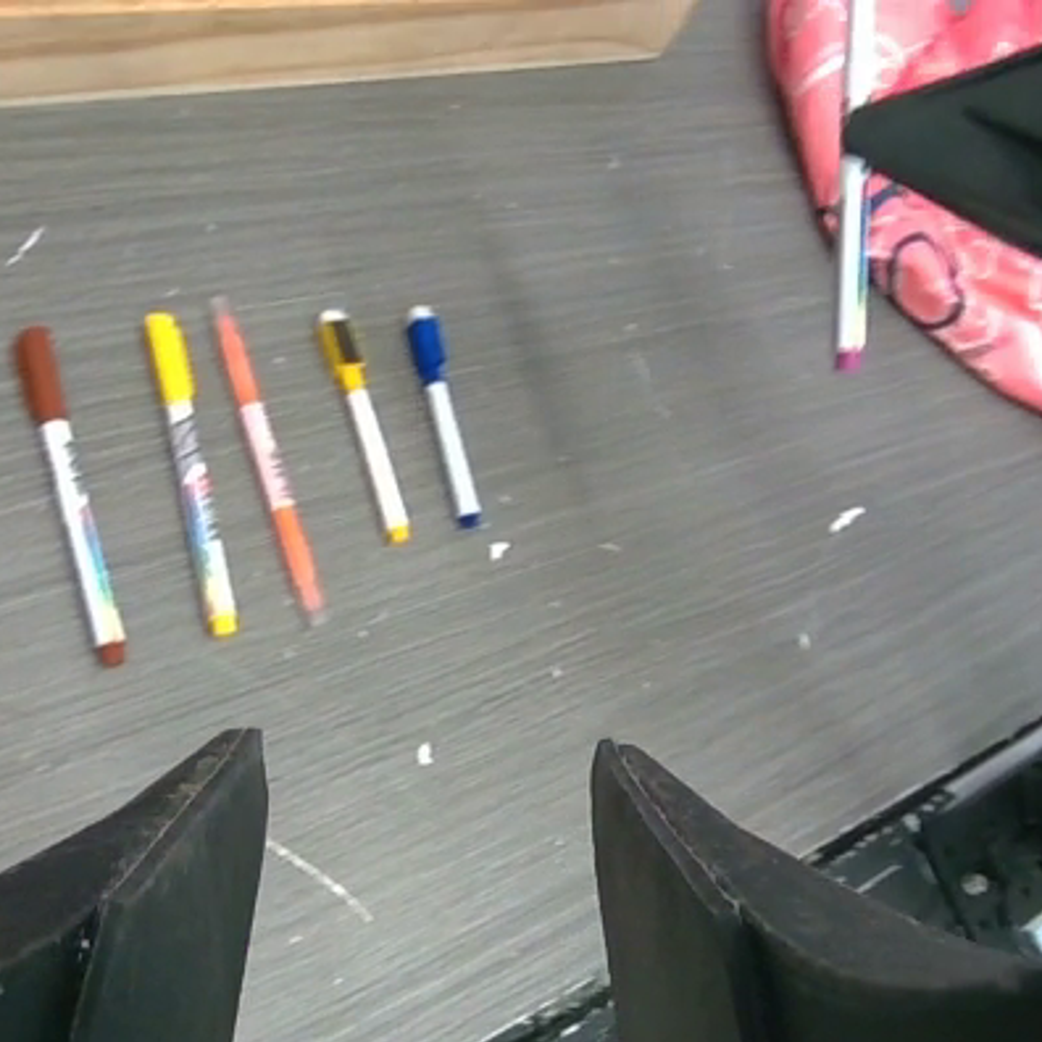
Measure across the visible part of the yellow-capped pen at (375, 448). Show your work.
Real size ≈ 11.1 cm
Endpoints: (328, 310), (405, 537)
Size in the image = sqrt((405 - 328)^2 + (537 - 310)^2) = 240 px
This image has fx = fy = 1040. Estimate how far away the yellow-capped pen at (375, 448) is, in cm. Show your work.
Depth = focal length * real size / size in the image = 1040 * 11.1 / 240 = 48.1 cm
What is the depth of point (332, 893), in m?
0.403
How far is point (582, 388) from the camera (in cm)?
53.6
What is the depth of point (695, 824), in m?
0.105
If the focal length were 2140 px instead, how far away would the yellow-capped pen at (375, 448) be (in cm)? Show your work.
Depth = focal length * real size / size in the image = 2140 * 11.1 / 240 = 99.0 cm
